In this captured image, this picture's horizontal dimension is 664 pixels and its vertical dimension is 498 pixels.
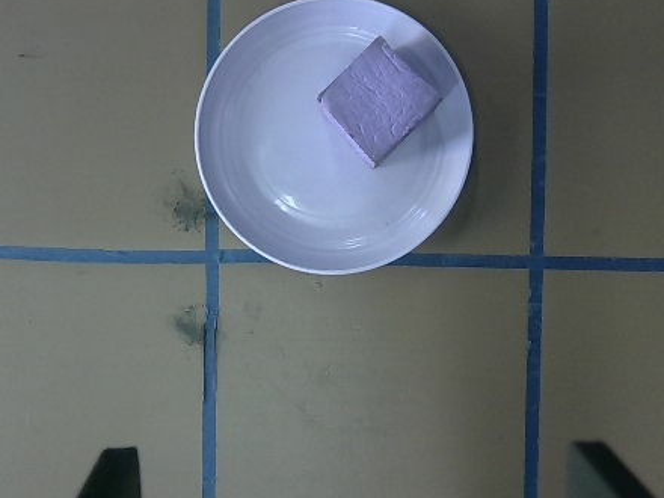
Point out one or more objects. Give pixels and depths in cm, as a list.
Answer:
- block [379,100]: 45.1 cm

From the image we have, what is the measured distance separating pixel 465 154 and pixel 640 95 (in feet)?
0.441

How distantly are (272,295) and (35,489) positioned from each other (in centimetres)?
24.7

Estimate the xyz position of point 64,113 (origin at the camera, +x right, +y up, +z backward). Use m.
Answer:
(-0.208, 0.105, -0.528)

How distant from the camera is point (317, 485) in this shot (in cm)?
54.1

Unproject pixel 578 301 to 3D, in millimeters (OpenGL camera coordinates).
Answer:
(178, -37, -518)

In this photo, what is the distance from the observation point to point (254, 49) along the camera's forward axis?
0.498 m

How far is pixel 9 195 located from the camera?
53.6 centimetres

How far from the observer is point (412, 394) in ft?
1.742

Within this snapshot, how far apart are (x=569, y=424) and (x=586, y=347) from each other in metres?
0.058

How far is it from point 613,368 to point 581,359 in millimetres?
23

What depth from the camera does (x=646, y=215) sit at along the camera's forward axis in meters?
0.510

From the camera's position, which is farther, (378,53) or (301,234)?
(301,234)

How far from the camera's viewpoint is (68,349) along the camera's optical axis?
0.544 meters

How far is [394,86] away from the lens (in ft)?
1.474

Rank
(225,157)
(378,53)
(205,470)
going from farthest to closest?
(205,470)
(225,157)
(378,53)

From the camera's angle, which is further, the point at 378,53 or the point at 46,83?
the point at 46,83

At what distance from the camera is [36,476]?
55.4 centimetres
